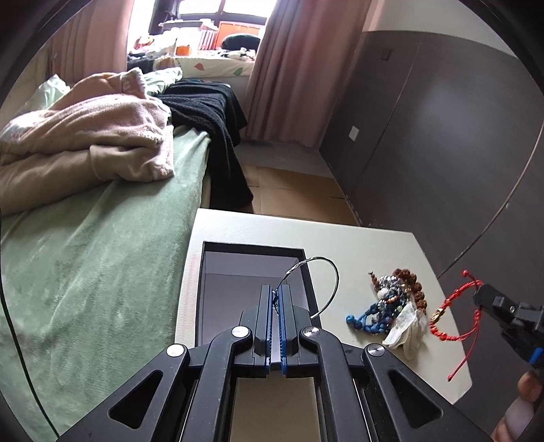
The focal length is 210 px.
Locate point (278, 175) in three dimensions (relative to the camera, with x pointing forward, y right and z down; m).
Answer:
(1.263, 0.030, -0.381)

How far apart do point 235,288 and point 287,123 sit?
1488mm

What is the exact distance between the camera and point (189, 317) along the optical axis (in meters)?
0.19

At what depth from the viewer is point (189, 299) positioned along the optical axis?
20.6 cm

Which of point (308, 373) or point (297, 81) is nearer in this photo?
point (308, 373)

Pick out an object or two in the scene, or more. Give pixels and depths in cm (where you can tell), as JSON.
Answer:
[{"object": "dark wall", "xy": [442, 153], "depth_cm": 56.4}, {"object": "bracelet", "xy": [456, 306]}, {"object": "thin silver wire bangle", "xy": [332, 272]}, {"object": "open black box", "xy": [252, 248], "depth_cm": 20.8}, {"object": "green blanket", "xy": [85, 272]}]

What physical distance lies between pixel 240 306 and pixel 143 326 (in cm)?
11.1

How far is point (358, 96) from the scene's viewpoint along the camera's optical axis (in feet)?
3.57

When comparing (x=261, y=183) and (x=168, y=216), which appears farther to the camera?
(x=261, y=183)

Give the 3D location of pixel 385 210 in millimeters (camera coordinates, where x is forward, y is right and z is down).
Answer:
(910, 543, -128)

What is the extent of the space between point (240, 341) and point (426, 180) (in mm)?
901

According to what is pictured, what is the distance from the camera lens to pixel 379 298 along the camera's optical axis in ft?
0.85

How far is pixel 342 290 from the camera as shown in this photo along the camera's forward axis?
26.4 cm

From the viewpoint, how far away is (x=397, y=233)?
0.38 meters

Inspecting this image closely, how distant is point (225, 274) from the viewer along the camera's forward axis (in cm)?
23.4

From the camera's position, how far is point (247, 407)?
0.476 ft

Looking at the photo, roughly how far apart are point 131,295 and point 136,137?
283 millimetres

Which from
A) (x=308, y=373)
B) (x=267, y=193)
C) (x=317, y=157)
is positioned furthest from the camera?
(x=317, y=157)
